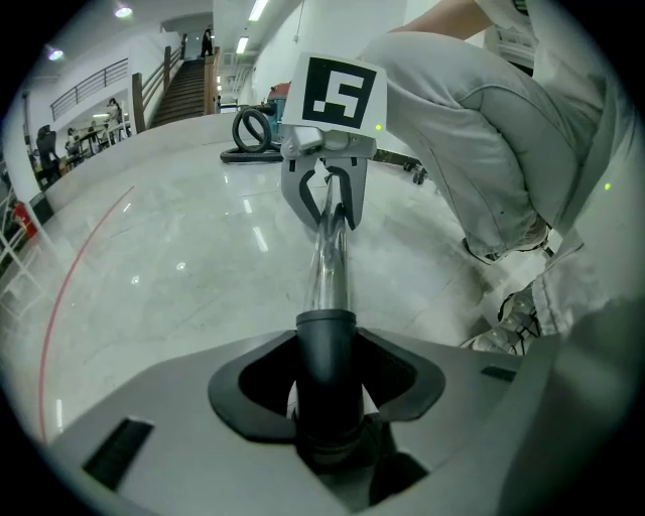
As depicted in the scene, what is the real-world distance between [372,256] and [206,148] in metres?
1.438

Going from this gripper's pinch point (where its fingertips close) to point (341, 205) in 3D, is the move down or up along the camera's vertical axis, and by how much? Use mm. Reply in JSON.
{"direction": "up", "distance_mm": 128}

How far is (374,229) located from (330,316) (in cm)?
25.1

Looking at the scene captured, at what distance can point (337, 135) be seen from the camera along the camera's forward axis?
126 millimetres

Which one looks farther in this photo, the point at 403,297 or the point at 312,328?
the point at 403,297

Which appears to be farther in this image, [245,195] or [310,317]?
[245,195]

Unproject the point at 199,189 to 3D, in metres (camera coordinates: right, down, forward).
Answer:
(-0.360, -0.191, 0.346)

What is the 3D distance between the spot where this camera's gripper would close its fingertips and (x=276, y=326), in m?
0.072

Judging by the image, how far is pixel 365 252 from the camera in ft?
0.820

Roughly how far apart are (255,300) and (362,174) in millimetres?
194

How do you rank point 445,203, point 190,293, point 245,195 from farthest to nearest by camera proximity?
point 445,203 > point 245,195 > point 190,293

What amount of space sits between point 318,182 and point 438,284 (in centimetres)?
41.9

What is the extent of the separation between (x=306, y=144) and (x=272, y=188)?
0.302 metres

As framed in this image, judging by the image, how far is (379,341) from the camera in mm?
84

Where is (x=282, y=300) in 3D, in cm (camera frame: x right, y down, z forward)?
(-4.8, 5.2, 16.9)

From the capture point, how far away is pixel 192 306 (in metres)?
0.141

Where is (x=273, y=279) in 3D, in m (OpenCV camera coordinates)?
(-0.064, 0.030, 0.187)

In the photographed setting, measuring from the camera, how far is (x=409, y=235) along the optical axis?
0.314 m

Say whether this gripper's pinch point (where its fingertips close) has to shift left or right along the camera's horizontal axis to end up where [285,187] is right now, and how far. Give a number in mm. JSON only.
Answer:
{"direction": "left", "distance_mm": 53}

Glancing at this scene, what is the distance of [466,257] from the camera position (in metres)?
0.296

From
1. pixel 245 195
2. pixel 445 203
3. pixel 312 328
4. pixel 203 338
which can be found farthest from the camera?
pixel 445 203

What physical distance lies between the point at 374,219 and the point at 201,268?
343 mm

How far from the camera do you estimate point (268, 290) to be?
17.5cm

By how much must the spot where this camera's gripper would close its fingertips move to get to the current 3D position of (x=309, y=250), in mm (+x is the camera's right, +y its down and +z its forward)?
(-30, -62, 124)

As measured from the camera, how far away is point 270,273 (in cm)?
19.3

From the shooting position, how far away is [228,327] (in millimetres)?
136

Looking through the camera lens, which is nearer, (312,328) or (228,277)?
(312,328)
